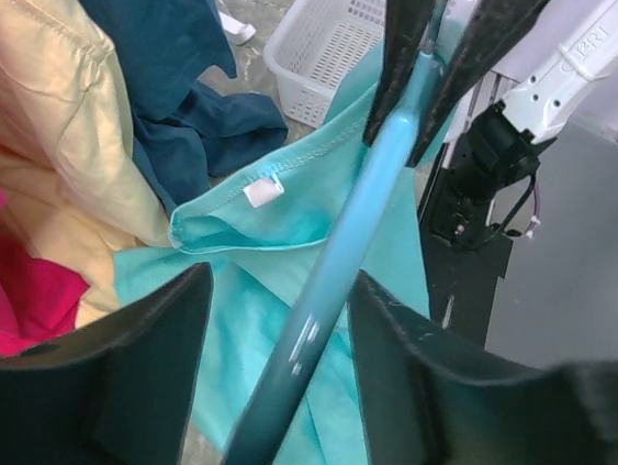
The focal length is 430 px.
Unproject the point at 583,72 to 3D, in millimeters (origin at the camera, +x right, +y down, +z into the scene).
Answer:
(265, -155, 416)

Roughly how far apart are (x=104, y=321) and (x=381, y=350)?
0.060 m

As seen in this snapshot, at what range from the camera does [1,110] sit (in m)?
0.323

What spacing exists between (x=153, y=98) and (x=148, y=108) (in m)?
0.013

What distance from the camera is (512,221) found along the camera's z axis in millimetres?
600

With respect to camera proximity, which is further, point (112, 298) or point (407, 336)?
point (112, 298)

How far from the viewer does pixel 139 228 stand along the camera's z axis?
0.378m

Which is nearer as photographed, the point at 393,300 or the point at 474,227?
the point at 393,300

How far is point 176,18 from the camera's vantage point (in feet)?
1.107

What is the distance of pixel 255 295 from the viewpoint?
0.451 meters

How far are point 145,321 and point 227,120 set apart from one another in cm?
44.2

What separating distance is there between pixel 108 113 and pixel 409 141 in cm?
23.6

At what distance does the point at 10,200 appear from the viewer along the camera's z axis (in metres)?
0.445

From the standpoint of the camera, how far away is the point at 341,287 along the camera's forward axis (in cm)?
11.6

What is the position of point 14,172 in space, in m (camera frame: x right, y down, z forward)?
(-0.314, -0.064, 0.443)

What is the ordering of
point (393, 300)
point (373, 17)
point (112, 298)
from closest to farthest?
point (393, 300)
point (112, 298)
point (373, 17)

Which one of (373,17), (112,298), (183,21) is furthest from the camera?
(373,17)

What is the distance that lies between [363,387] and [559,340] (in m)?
0.517

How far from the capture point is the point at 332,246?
0.120 m

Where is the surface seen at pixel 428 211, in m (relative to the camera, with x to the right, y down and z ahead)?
(0.161, -0.028, 0.582)

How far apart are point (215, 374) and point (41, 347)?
13.51 inches

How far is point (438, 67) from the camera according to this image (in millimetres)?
140

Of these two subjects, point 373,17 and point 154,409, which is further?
point 373,17
